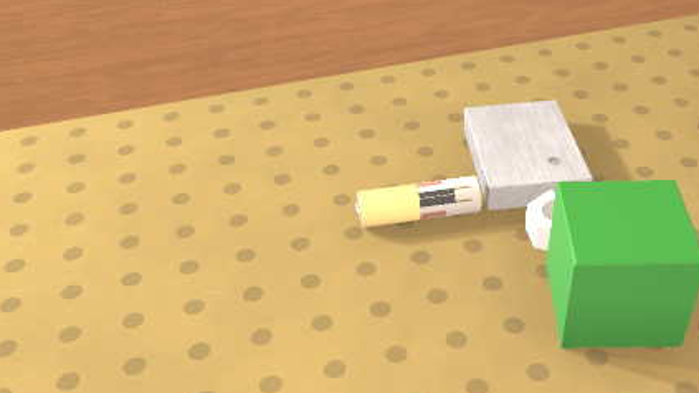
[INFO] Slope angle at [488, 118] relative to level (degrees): 0°
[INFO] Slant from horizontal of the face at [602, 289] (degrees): 90°
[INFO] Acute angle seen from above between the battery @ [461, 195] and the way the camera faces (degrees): 86°
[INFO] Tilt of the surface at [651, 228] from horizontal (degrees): 0°
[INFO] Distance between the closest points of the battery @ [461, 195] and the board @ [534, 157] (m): 0.006 m
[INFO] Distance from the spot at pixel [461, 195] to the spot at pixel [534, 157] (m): 0.057 m
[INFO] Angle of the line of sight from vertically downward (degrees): 51°
